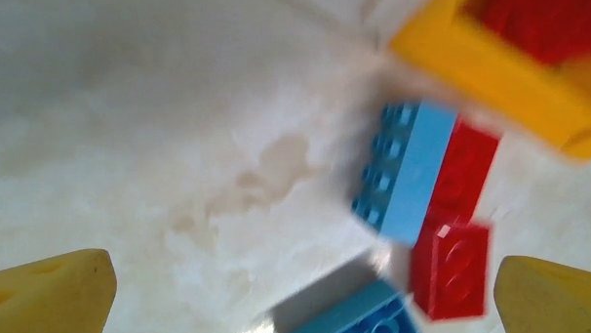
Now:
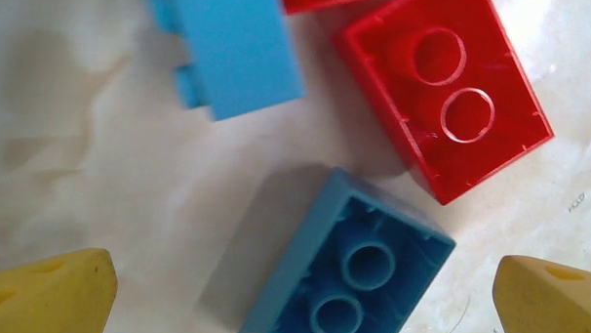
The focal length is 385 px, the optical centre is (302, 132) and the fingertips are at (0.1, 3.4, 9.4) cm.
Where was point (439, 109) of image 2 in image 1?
[449, 279]
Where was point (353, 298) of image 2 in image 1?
out of view
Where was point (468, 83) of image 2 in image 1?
[465, 275]
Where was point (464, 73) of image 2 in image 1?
[465, 270]
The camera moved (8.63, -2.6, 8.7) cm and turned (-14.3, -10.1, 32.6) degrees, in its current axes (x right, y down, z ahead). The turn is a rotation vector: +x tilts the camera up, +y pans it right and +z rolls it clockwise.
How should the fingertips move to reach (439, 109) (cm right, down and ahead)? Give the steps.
Match in image 1: (449, 279)
Lens distortion: small
Corrected for the turn = (449, 279) rotated by (14.3, 10.1, -32.6) degrees = (558, 64)
Shift in x = 558 - 439 = 119 px
Pixels from centre = 558 - 302 = 256 px
Depth = (focal length · move right - pixels from centre · move ahead) / shift = (385 · 8.63 - 256 · 8.7) / 119 = (3322.55 - 2227.2) / 119 = 1095.35 / 119 = 9.2 cm
Right of the camera = (x - centre x) · depth / focal length = (439 - 302) · 9.2 / 385 = 3.3 cm
Down from the camera = (y - centre y) · depth / focal length = (109 - 132) · 9.2 / 385 = -0.5 cm
Offset = (right, down, depth) - fingertips = (3.3, -0.5, 9.2) - (0.1, 3.4, 9.4) = (3.2, -3.9, -0.2) cm
Between the fingers? no
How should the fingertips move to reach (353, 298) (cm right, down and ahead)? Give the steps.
Match in image 1: out of view, so can't triangulate
Estimated depth ≈ 9.6 cm
Right of the camera = (x - centre x) · depth / focal length = (353 - 302) · 9.6 / 385 = 1.3 cm
Down from the camera = (y - centre y) · depth / focal length = (298 - 132) · 9.6 / 385 = 4.1 cm
Offset = (right, down, depth) - fingertips = (1.3, 4.1, 9.6) - (0.1, 3.4, 9.4) = (1.2, 0.7, 0.2) cm
Between the fingers? yes
